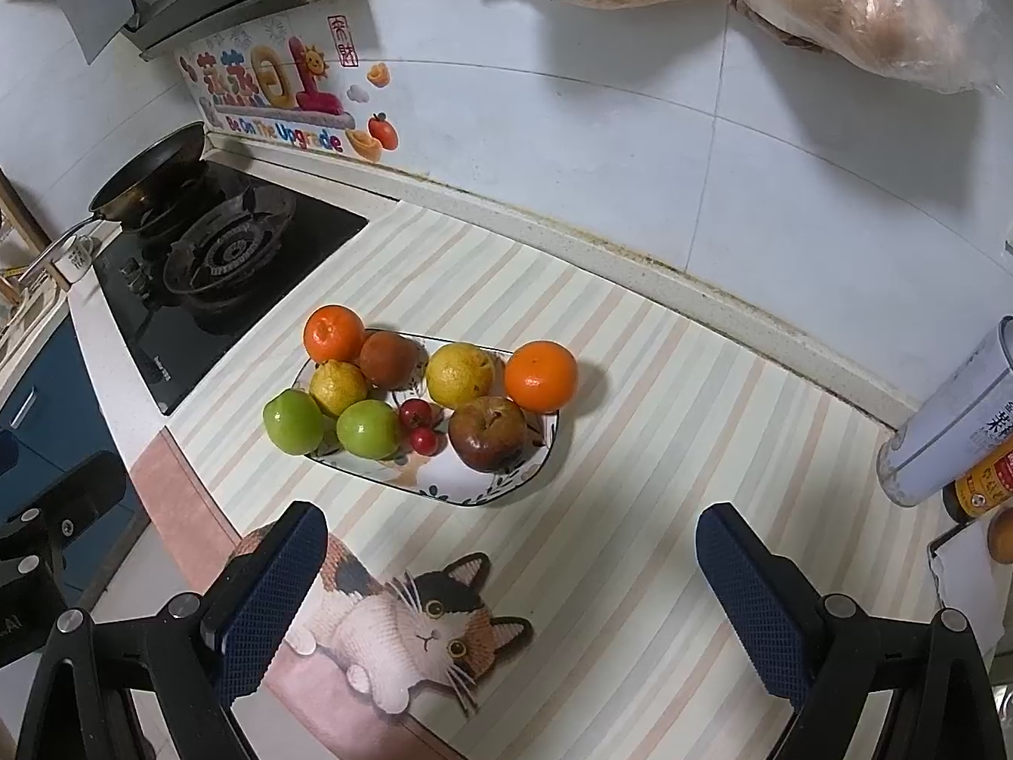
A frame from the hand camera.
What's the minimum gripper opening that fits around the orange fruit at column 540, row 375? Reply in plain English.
6.0 centimetres, roughly.
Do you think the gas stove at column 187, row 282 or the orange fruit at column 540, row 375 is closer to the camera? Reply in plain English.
The orange fruit is closer to the camera.
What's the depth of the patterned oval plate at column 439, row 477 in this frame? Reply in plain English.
The patterned oval plate at column 439, row 477 sits about 40.3 centimetres away.
